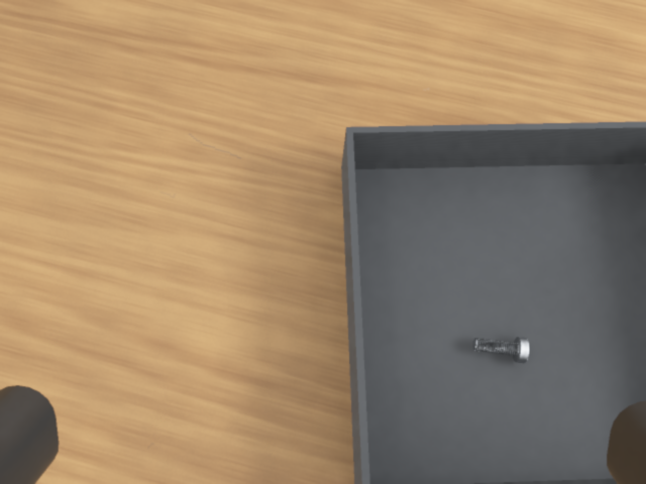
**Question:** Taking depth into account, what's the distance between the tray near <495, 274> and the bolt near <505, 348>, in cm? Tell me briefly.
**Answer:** 3.6 cm

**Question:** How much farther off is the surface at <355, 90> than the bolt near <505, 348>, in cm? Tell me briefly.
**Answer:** About 4.6 cm further away.

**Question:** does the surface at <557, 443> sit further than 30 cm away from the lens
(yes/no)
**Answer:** no

